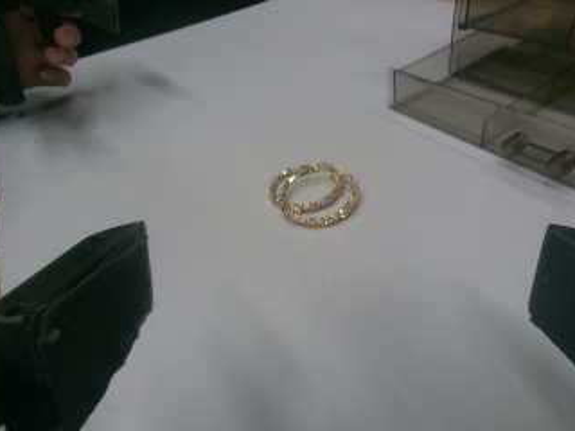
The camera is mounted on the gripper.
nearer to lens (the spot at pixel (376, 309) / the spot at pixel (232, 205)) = the spot at pixel (376, 309)
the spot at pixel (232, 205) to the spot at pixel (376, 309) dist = 10.5 cm
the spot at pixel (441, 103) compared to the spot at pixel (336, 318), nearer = the spot at pixel (336, 318)
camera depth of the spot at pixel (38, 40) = 34.9 cm
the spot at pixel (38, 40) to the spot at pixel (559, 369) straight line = 43.5 cm
